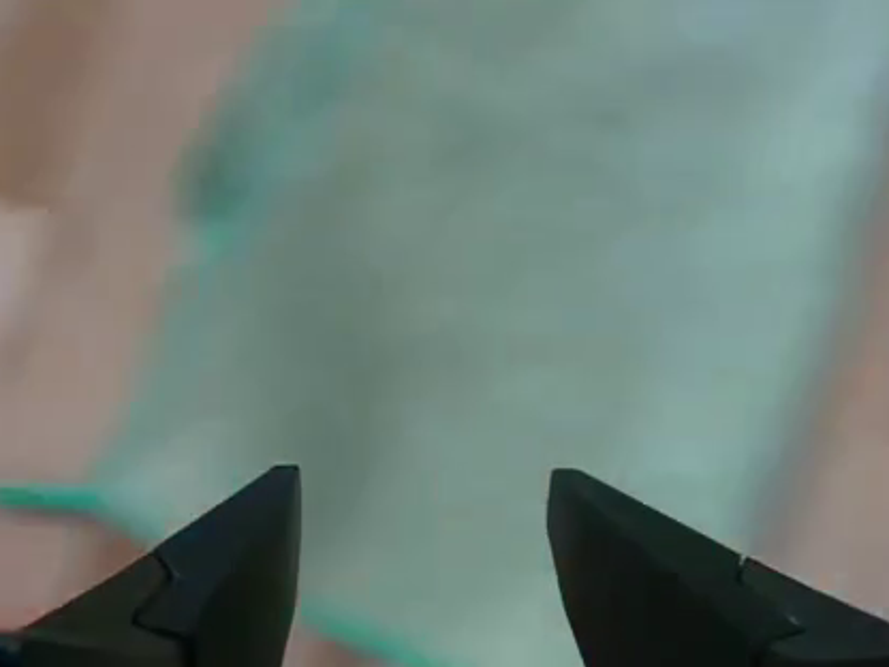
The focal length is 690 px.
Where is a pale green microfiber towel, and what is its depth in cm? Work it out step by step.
Position in the image: (533, 182)
Edges: (213, 122), (810, 394)
Span in the image = √((810 - 213)² + (394 - 122)²) = 656 px
Real span ≈ 21.7 cm
Distance from the camera = focal length × real span / span in the image = 690 × 21.7 / 656 = 22.8 cm
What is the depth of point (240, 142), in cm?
22.0
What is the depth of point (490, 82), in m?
0.234
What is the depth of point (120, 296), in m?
0.209
